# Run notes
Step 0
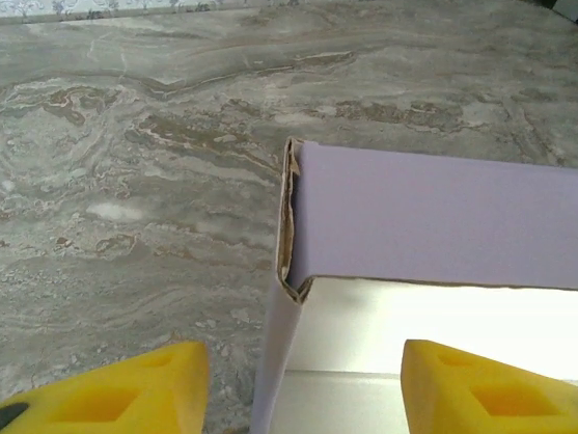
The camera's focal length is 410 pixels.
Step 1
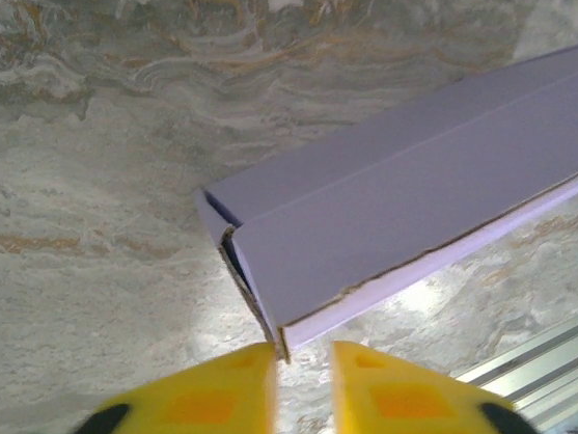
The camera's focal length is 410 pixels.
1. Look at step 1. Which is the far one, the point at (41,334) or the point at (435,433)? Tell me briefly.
It's the point at (41,334).
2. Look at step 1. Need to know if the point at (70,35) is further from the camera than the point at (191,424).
yes
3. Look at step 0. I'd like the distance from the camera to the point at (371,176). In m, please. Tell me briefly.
Maybe 0.091 m.
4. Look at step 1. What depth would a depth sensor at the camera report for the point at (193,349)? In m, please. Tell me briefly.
0.255 m from the camera.
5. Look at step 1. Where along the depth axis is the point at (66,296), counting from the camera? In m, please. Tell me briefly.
Depth: 0.231 m.
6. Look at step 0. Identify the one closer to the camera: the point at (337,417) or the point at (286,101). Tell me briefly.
the point at (337,417)
